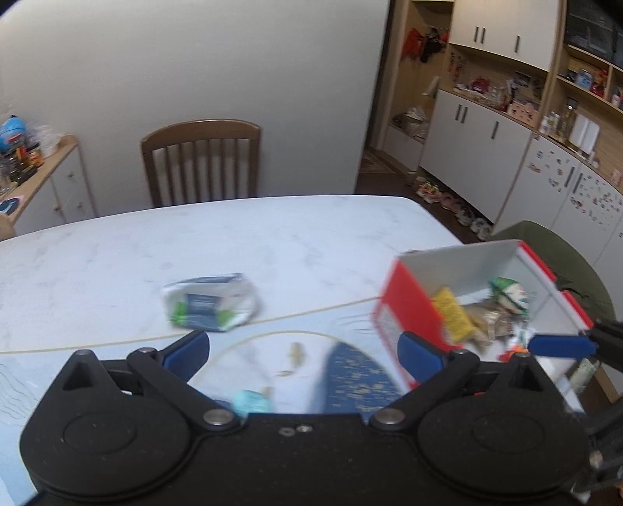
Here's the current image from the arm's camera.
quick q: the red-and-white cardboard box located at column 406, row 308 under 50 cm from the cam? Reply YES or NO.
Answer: YES
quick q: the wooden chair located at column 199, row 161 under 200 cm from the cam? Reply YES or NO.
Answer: YES
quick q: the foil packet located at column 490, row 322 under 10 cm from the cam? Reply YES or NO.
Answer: NO
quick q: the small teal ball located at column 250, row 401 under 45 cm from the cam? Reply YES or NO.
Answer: YES
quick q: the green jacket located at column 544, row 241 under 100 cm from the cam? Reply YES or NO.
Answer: YES
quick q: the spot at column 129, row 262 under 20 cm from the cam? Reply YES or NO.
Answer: NO
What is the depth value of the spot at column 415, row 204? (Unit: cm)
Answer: 64.4 cm
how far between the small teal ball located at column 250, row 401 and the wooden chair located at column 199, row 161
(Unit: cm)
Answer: 100.9 cm
